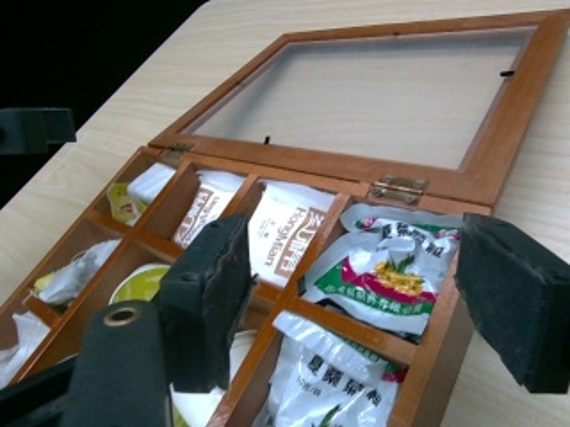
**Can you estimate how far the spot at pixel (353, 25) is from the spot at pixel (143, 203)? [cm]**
26.8

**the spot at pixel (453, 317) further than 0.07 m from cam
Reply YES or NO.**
YES.

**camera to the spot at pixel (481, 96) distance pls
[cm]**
25.3

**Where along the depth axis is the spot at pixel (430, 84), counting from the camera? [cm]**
28.2

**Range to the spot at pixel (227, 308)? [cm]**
7.1

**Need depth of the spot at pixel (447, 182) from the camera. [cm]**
16.9

